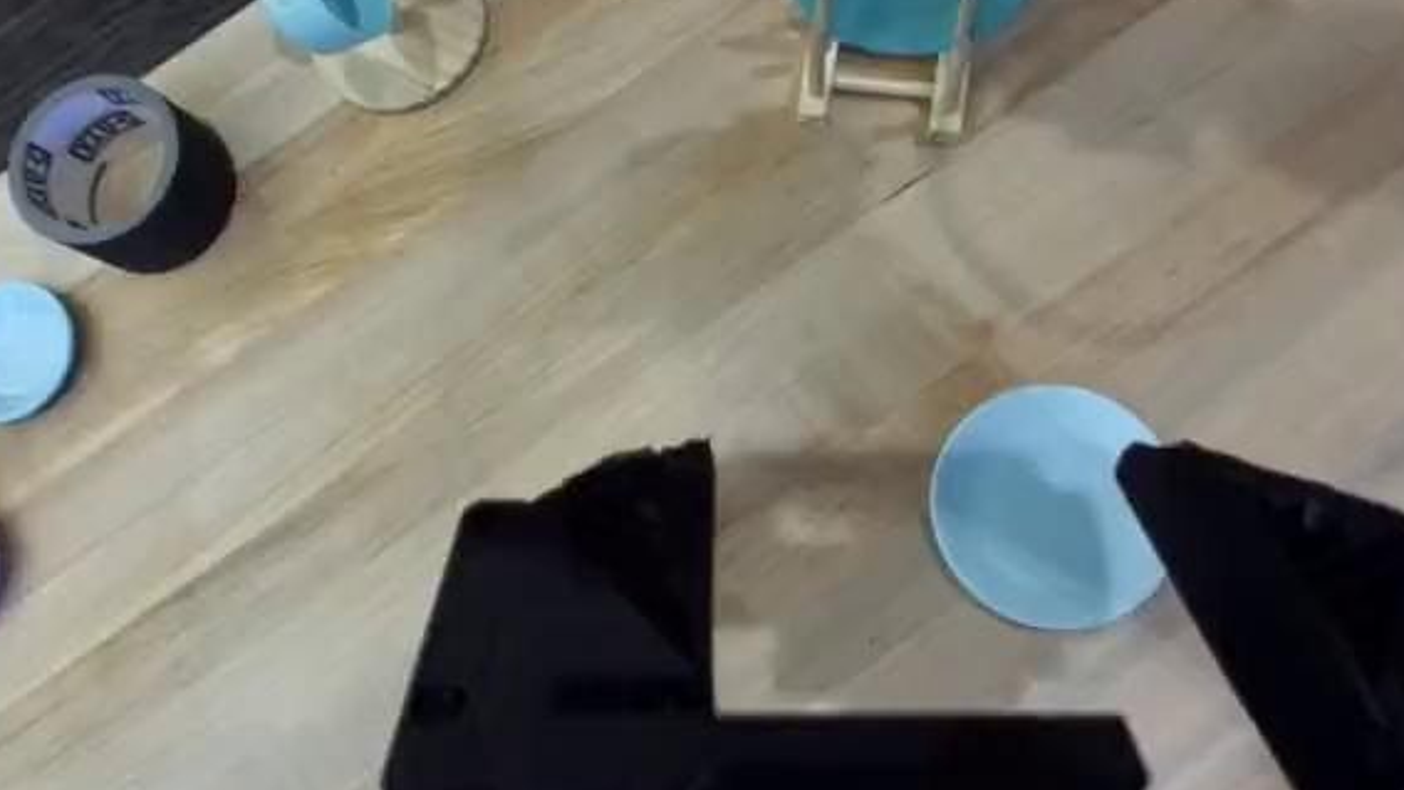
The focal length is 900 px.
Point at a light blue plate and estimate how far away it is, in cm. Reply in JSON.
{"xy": [1048, 551], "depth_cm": 42.3}
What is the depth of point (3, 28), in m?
1.475
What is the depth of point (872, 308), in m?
0.457
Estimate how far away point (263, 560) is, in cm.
46.5
